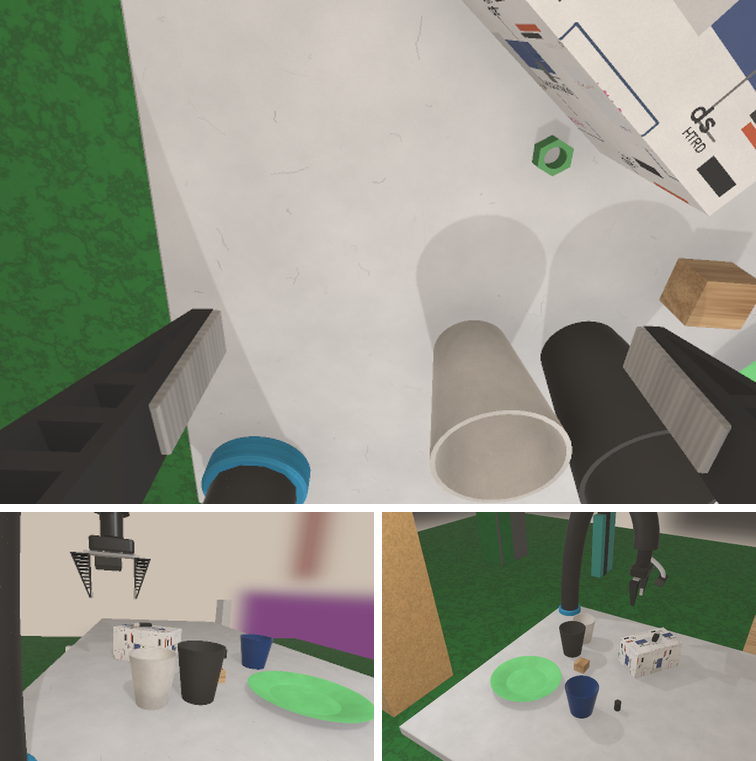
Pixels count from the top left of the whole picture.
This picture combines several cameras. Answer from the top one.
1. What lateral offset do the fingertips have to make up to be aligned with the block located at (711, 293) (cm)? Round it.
19 cm to the right
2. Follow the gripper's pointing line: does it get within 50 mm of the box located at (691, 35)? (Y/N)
N
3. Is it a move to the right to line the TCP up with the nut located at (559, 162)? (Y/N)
Y
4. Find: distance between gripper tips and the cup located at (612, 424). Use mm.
about 194 mm
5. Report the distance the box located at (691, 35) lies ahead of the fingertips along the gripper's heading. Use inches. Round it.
about 3 in
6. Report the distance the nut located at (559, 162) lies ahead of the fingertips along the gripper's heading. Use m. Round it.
about 0.17 m
